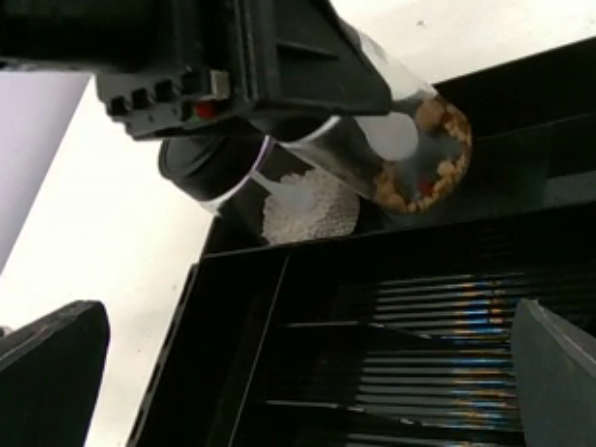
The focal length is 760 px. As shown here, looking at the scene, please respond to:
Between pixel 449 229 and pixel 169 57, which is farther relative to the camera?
pixel 449 229

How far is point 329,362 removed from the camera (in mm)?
410

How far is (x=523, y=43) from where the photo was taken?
44.5 centimetres

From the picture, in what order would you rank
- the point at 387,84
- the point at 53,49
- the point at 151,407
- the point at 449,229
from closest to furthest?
1. the point at 53,49
2. the point at 387,84
3. the point at 449,229
4. the point at 151,407

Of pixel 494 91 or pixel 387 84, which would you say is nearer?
pixel 387 84

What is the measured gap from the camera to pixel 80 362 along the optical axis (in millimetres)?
138

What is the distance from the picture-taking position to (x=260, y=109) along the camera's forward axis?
0.885 feet

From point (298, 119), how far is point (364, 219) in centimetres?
13.6

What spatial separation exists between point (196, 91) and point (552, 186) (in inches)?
7.66

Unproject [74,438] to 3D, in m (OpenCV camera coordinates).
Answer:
(-0.040, 0.038, 0.136)

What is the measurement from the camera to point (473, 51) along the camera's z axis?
47.4cm

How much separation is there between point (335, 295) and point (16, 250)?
0.503 meters

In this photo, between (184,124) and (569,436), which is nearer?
(569,436)

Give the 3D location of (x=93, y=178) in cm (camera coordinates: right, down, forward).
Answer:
(-20.4, -4.4, 77.4)

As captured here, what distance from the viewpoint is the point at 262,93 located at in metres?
0.265

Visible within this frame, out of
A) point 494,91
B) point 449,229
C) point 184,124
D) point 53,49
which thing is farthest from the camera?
point 494,91

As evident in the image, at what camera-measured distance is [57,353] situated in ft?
0.420

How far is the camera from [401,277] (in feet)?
1.322

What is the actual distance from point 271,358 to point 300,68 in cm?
16.9

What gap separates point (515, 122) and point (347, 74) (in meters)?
0.137

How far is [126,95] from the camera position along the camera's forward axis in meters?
0.304

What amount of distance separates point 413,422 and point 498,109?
170 mm

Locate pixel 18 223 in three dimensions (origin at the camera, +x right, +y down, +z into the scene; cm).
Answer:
(-31.4, 0.0, 87.1)
